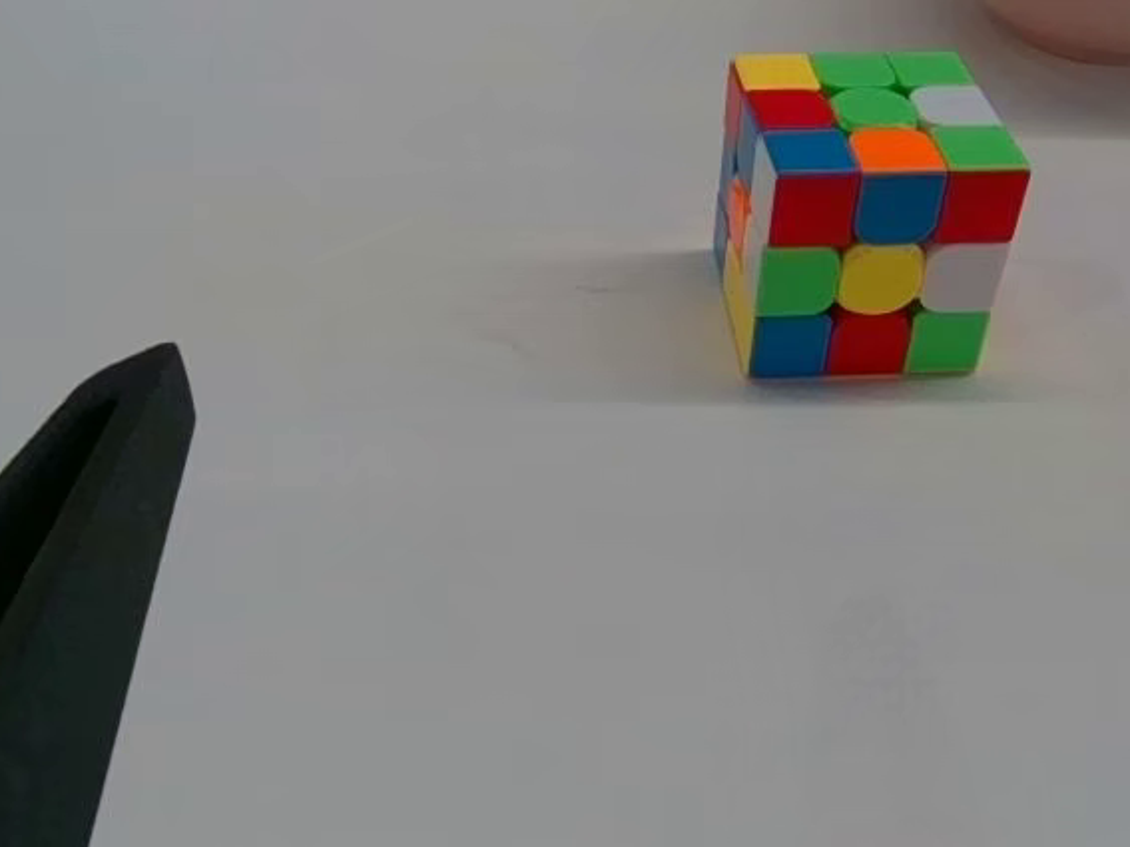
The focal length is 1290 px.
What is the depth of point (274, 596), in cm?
25.0
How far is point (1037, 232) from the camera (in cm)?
35.1
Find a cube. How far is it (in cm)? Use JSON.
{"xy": [871, 172], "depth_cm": 26.4}
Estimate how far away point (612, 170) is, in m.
0.37
